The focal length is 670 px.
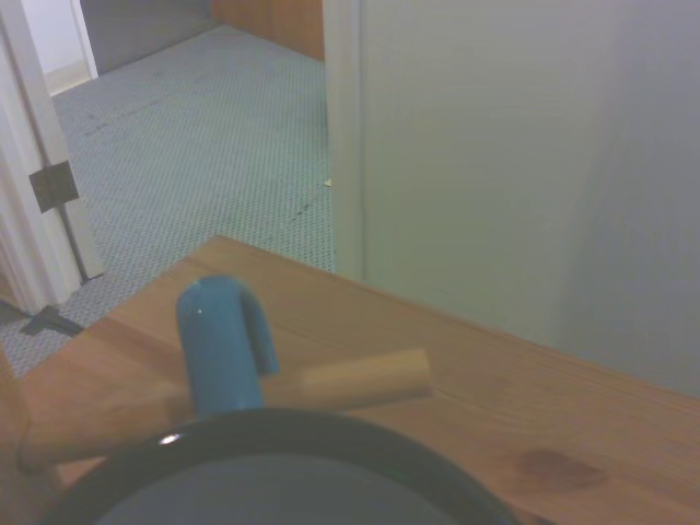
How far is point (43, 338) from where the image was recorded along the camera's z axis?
1667mm

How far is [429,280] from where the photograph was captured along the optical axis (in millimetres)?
844

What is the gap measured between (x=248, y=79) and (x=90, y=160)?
84.0 centimetres

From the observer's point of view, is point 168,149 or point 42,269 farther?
point 168,149

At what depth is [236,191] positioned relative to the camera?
2122mm

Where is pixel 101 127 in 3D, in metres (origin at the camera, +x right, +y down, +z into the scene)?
(-0.923, -0.520, 2.537)

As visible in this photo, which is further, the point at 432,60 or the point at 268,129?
the point at 268,129

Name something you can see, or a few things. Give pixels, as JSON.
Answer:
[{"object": "pale round peg", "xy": [328, 383]}]

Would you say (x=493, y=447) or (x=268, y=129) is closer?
(x=493, y=447)

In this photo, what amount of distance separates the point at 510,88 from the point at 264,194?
150.3cm

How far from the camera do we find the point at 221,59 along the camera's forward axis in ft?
10.093

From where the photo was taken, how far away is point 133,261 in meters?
1.855

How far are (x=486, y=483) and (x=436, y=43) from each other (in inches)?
17.84

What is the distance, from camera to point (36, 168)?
5.326 ft

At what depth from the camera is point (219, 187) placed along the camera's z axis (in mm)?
2151

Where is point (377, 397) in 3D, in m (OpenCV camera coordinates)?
(0.012, 0.053, 0.268)

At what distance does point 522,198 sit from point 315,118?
191.0cm

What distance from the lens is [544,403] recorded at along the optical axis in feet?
1.432
